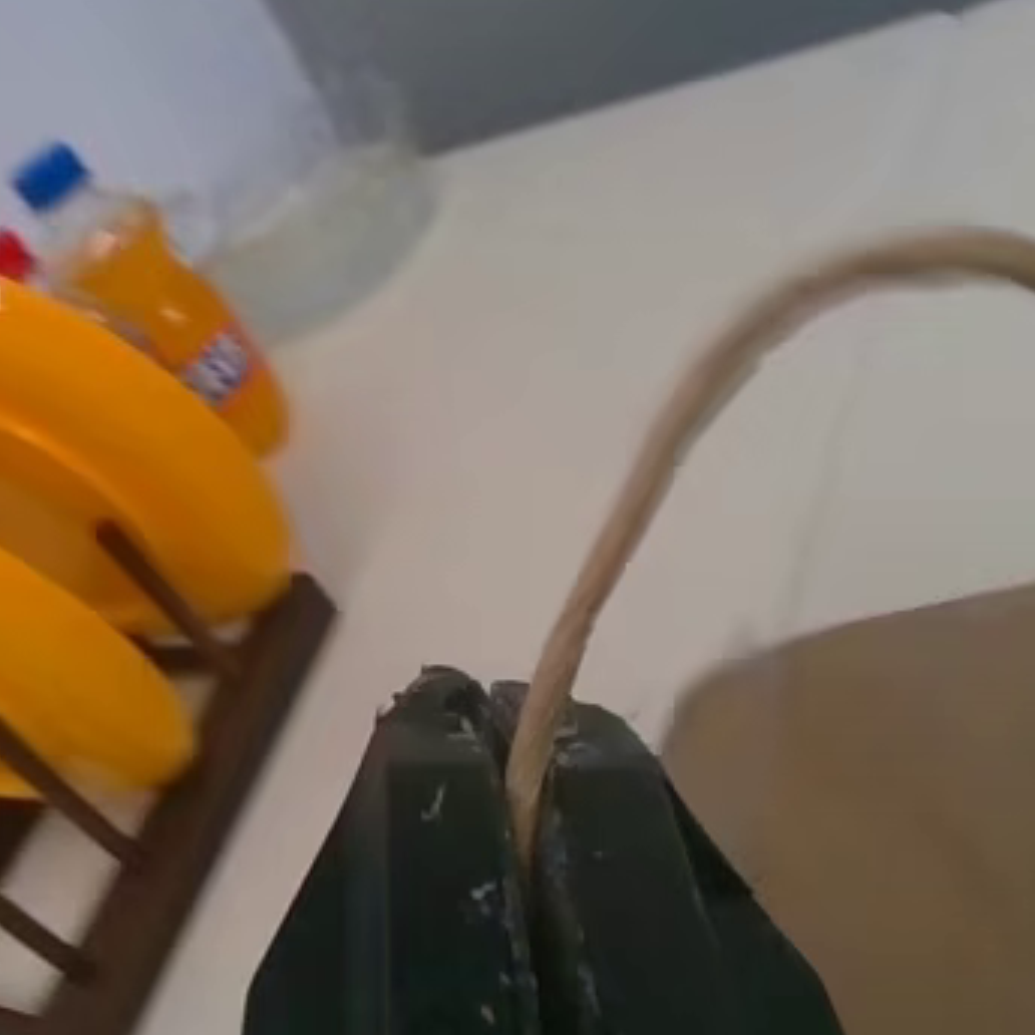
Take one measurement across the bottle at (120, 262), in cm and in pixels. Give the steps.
Real span ≈ 13.9 cm
Edges: (16, 178), (281, 391)
Span in the image = √((281 − 16)² + (391 − 178)²) = 340 px
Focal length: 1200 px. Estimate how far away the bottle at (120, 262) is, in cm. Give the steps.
Depth = focal length × real span / span in the image = 1200 × 13.9 / 340 = 49.1 cm
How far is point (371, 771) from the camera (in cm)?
7.9
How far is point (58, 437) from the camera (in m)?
0.33
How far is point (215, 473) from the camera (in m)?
0.34
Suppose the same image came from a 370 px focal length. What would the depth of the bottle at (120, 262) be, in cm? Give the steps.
Depth = focal length × real span / span in the image = 370 × 13.9 / 340 = 15.1 cm
